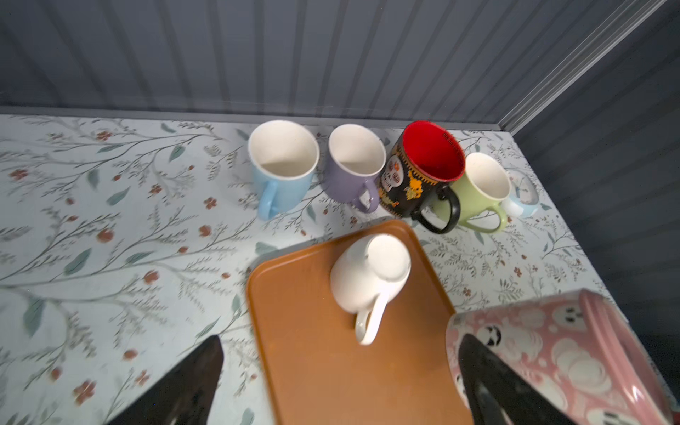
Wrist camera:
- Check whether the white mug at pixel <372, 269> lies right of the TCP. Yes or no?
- Yes.
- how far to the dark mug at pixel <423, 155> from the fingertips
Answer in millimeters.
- Around 370 millimeters.
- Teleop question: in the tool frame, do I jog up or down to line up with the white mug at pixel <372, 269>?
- Down.
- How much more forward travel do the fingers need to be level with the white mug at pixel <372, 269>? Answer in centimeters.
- Around 13.4 centimeters.
